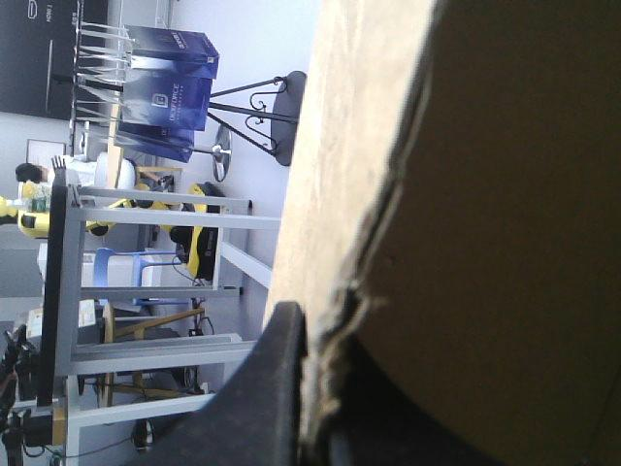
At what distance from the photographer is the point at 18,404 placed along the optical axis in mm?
1972

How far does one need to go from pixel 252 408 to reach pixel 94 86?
2776 mm

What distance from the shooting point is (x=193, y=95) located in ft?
8.673

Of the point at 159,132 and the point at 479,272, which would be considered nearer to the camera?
the point at 479,272

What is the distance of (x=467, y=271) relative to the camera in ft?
0.283

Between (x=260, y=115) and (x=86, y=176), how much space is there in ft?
7.376

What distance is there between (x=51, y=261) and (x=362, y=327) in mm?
2023

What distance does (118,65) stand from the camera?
99.33 inches

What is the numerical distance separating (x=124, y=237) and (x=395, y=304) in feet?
18.571

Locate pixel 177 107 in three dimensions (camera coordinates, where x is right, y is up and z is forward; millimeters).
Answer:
(-714, 562, 2647)

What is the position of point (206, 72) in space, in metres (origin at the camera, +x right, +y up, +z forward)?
(-0.545, 0.742, 2.604)

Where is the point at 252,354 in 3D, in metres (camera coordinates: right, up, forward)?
(-0.010, -0.027, 0.089)

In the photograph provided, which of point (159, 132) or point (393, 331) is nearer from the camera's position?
point (393, 331)

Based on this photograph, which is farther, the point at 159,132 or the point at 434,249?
the point at 159,132

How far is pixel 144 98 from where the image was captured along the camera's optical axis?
2573 millimetres

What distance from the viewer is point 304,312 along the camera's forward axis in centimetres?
10.8

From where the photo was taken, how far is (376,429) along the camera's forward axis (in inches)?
2.60

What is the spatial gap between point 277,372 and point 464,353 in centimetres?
3.4

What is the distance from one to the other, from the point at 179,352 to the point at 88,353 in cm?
39.6

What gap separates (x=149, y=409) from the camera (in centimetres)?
210.2

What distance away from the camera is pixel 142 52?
2.453m
